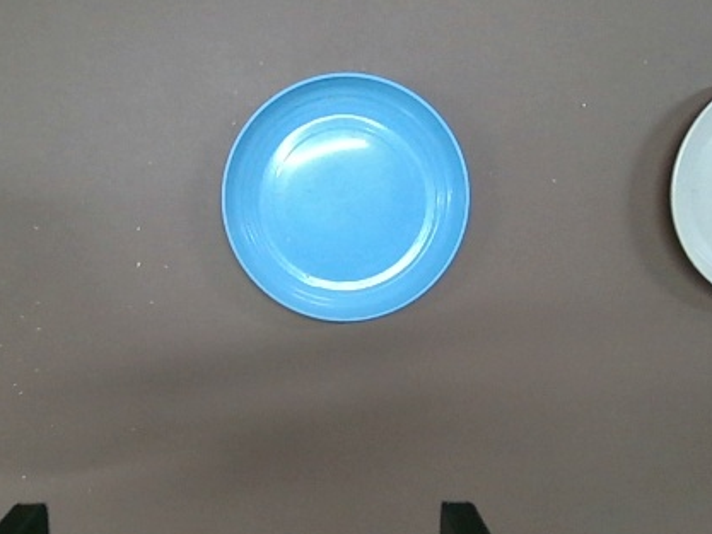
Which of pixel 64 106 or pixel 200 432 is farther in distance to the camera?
pixel 200 432

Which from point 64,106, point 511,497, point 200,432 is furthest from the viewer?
point 511,497

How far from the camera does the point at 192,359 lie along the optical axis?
1.819 feet

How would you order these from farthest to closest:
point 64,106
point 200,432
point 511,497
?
point 511,497 > point 200,432 > point 64,106

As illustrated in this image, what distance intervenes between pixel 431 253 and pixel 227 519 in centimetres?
29.2

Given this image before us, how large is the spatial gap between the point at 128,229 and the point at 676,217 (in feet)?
1.478

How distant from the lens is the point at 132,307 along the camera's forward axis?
0.544 metres

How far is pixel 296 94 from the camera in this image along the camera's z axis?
1.720 feet

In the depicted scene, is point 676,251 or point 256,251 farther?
point 676,251

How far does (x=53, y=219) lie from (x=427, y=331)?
32.9cm

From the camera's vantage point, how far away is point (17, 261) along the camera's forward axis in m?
0.529

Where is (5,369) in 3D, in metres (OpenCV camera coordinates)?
(-0.299, 0.088, 0.537)

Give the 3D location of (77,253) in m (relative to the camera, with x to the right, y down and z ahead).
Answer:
(-0.234, -0.011, 0.534)

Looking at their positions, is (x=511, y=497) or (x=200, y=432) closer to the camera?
(x=200, y=432)

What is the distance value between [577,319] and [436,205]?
0.161 metres

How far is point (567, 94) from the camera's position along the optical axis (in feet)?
1.860

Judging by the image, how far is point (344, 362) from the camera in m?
0.569

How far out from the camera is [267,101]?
0.540 meters

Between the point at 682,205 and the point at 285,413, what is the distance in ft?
1.220

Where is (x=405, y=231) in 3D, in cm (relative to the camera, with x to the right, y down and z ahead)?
(4.0, -3.0, 55.6)

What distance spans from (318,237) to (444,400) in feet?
0.587

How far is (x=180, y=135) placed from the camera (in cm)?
53.5

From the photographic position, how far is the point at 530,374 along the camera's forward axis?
58.8 cm
